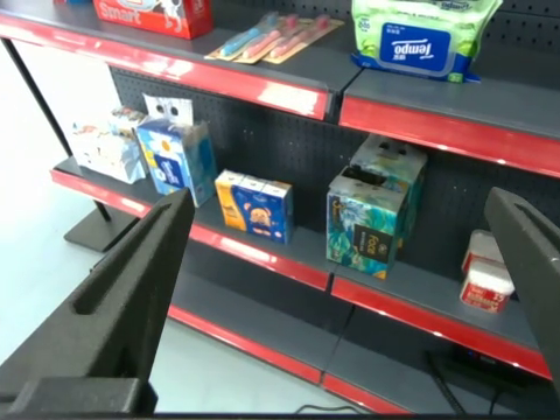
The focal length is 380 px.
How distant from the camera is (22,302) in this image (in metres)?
1.410

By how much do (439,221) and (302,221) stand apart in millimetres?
319

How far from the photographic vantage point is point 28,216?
1.738 metres

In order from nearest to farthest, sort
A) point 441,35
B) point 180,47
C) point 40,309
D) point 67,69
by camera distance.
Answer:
point 441,35 → point 180,47 → point 40,309 → point 67,69

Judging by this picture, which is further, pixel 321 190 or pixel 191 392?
pixel 191 392

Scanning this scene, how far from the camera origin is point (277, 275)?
4.062 feet

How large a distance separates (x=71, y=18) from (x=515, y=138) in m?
0.805

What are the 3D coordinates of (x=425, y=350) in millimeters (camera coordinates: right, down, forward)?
(403, 390, 1014)

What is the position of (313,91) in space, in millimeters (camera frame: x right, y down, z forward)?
(48, -165, 534)

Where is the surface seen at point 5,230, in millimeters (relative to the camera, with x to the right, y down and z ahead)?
(-1139, 87, 1689)

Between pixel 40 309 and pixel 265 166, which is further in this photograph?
pixel 40 309

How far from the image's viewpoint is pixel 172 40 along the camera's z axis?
2.223 feet

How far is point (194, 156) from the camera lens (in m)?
0.878

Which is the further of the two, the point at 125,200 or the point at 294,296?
the point at 294,296

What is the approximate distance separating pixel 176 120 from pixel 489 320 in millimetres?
763

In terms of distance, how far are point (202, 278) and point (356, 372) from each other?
0.563 metres

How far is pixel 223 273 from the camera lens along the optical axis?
1263 millimetres

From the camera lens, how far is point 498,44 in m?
0.626

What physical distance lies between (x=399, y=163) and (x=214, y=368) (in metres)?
0.830

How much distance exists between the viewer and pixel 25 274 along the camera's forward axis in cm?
150.3

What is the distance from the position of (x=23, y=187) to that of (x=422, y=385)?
6.257 feet

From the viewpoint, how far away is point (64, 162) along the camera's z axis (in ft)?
3.657

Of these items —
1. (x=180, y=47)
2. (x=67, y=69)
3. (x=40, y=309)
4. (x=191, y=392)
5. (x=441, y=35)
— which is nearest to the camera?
(x=441, y=35)
